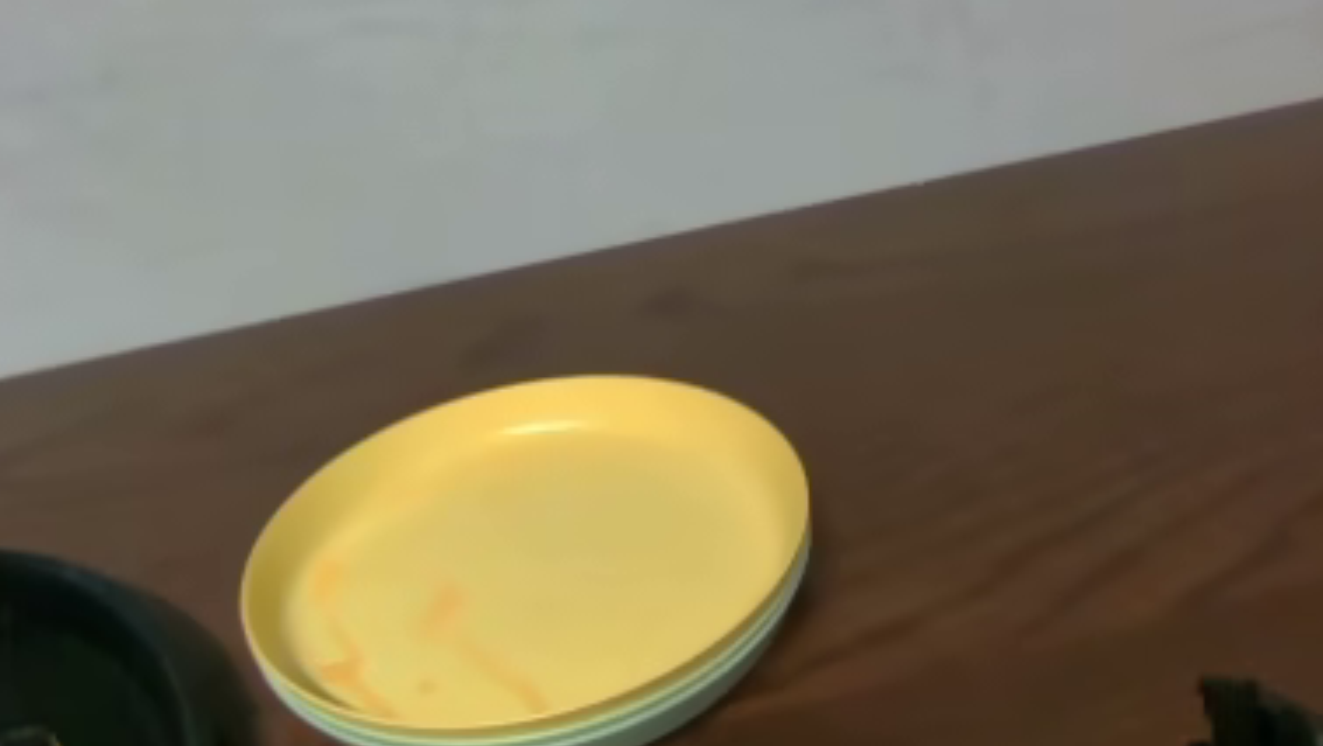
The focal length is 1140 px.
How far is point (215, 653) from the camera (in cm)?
38.5
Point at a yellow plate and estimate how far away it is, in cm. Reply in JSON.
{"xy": [526, 555], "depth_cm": 39.7}
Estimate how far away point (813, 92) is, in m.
0.611
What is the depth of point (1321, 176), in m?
0.573
